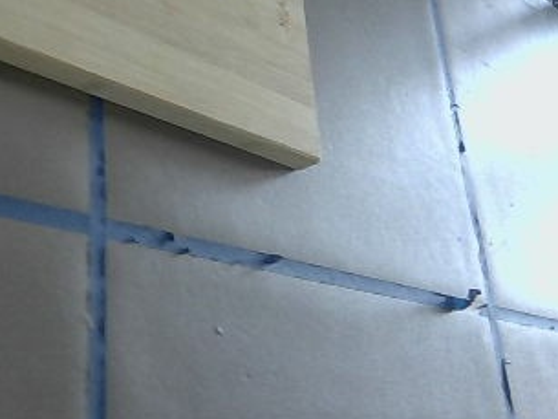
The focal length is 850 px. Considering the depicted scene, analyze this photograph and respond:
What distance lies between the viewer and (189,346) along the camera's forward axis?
16.31 inches

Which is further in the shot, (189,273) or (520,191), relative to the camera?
(520,191)

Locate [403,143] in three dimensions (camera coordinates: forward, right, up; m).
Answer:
(0.656, 0.092, 0.050)

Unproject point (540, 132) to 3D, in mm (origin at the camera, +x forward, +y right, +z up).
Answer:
(907, 263, 80)

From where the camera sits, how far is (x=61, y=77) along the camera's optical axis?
382 millimetres

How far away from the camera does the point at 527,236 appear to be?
2.618 feet

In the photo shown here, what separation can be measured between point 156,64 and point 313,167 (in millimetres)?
157

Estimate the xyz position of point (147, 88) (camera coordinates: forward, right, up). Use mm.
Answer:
(412, -64, 59)

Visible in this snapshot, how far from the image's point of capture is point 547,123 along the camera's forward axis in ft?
3.060

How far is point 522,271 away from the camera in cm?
76.4

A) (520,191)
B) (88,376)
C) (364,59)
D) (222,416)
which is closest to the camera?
(88,376)

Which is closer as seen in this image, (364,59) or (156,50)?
(156,50)

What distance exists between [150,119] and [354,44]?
0.823 feet

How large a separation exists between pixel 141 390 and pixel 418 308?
0.269 meters

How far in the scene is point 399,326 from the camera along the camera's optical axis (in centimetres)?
57.8

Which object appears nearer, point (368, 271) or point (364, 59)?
point (368, 271)

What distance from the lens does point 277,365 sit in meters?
0.465

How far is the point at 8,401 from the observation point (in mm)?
326

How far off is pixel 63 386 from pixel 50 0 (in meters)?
0.171

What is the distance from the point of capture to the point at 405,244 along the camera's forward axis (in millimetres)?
614

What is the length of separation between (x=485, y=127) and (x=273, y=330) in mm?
401

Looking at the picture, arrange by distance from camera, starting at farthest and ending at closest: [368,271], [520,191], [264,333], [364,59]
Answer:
[520,191] → [364,59] → [368,271] → [264,333]

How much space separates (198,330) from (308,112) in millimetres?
167
